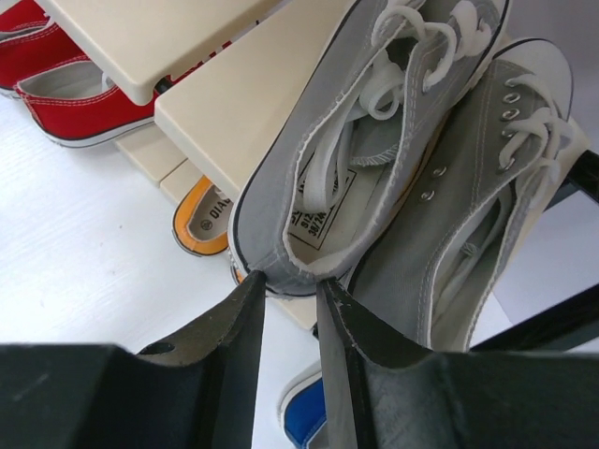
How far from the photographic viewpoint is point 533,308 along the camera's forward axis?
1.593 feet

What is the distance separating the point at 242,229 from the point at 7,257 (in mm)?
322

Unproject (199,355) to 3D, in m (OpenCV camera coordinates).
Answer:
(-0.018, 0.023, 0.066)

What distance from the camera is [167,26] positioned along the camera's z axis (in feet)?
0.644

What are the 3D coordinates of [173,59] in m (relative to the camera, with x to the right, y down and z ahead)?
(-0.067, -0.090, 0.195)

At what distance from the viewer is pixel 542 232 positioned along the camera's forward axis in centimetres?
41.1

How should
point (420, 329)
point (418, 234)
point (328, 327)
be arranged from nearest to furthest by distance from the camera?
point (328, 327) < point (420, 329) < point (418, 234)

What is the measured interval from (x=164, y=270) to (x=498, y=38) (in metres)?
0.356

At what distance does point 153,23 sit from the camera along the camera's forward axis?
194mm

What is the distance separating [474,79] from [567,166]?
0.132 meters

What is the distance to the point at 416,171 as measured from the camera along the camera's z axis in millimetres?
205

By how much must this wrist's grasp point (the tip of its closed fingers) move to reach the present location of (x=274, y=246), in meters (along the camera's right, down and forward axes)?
(-0.006, -0.013, -0.010)

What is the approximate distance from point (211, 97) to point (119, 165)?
24.5 centimetres

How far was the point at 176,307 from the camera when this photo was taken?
39.5 cm

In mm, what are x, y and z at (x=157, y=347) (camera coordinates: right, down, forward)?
(-29, 24, 74)

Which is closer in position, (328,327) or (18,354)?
(18,354)

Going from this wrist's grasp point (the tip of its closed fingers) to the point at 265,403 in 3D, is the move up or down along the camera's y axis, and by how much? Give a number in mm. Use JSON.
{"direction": "down", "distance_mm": 179}

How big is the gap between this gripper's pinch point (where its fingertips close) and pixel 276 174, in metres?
0.044

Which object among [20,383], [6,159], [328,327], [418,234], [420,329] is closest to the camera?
[20,383]

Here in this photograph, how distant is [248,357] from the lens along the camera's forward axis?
3.63 inches

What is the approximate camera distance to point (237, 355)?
77 mm

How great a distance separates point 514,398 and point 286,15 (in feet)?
0.784

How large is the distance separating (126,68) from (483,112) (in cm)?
19.4

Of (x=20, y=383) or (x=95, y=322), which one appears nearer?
(x=20, y=383)

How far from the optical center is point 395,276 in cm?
16.8

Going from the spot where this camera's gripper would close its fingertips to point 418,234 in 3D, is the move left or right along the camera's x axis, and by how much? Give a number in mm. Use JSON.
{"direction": "right", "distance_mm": 61}

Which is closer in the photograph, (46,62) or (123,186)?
(46,62)
